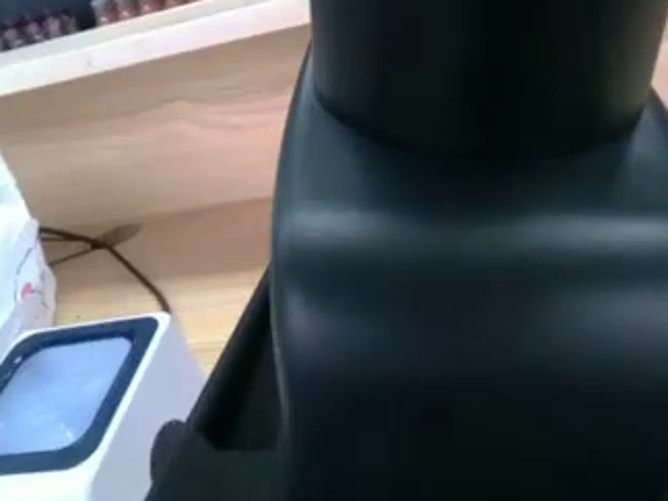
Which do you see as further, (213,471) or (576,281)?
(213,471)

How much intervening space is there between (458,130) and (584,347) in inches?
0.82

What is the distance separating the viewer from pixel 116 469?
0.287 meters

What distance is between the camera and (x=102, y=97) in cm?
64.7

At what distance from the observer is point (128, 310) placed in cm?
54.0

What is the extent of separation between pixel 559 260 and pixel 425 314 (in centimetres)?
1.2

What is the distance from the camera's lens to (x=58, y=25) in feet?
7.052

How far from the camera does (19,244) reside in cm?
44.8

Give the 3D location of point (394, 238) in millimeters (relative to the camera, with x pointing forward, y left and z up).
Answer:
(55, -5, 1)

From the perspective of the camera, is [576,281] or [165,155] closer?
[576,281]

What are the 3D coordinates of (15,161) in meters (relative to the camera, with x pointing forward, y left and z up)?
(0.714, 0.323, 0.090)

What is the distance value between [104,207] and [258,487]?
679 millimetres

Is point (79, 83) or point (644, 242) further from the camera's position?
point (79, 83)

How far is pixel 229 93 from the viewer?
24.04 inches

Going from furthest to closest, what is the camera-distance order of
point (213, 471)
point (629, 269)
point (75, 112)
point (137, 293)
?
1. point (75, 112)
2. point (137, 293)
3. point (213, 471)
4. point (629, 269)

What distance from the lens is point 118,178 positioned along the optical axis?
694 mm

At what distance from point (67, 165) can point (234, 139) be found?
7.41 inches

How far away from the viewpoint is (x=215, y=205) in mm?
673

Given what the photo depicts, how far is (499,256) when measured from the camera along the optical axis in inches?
2.11

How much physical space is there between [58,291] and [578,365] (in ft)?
1.991

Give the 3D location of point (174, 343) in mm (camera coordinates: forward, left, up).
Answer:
(347, 80, -47)

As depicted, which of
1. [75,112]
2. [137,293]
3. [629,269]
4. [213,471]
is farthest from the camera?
[75,112]

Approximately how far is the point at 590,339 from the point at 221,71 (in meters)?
0.582
